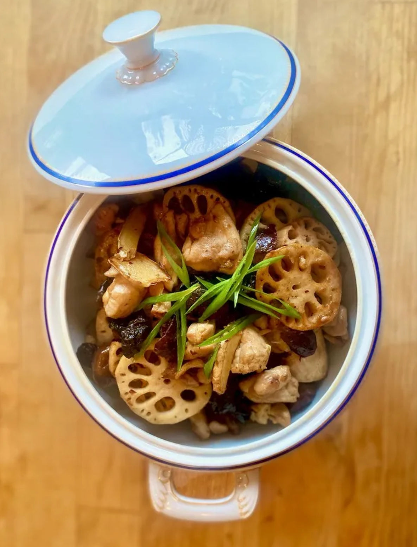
* **depth of the white ceramic pot:** 53.9 cm
* **grip width for the chicken piece seen at (213,243):** 3.8 cm
* **the dark dried mushroom piece seen at (229,405) physical width:** 3.1 cm
* **camera-to-green onion garnish seen at (259,303) distance:** 51.8 cm
